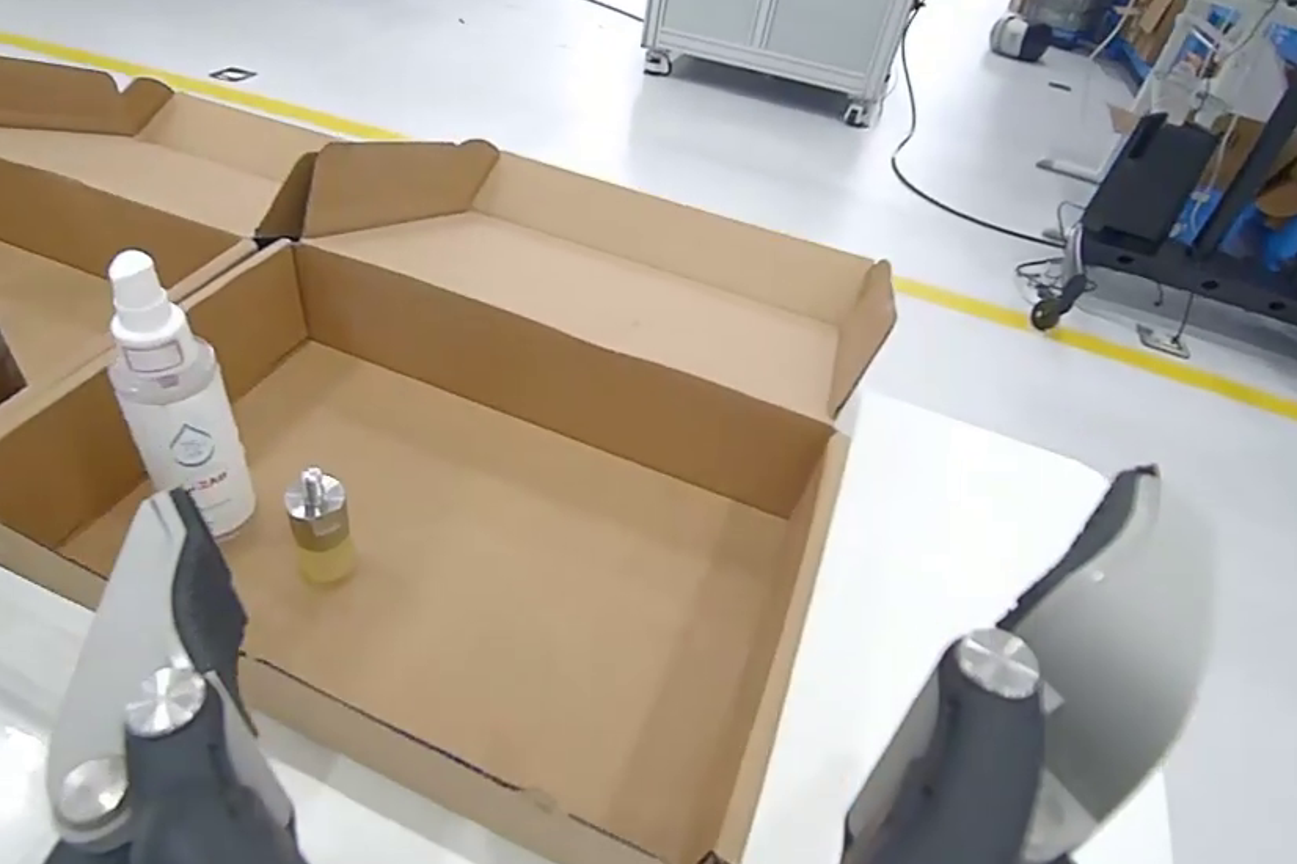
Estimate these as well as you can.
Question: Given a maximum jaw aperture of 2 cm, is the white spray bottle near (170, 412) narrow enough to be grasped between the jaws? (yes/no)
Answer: No

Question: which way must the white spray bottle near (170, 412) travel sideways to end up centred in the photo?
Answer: Right

